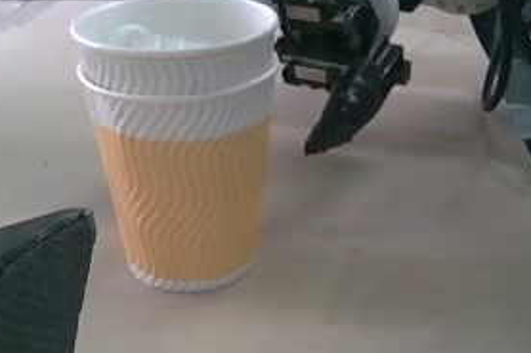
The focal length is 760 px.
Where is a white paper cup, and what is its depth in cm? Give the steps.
Position in the image: (197, 58)
Opposite edges: (79, 44), (274, 44)
Span in the image = 274 - 79 = 195 px
True span ≈ 6.7 cm
Depth = focal length * true span / span in the image = 760 * 6.7 / 195 = 26.1 cm
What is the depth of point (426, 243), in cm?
31.5
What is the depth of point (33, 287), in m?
0.081
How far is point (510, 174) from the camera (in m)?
0.366
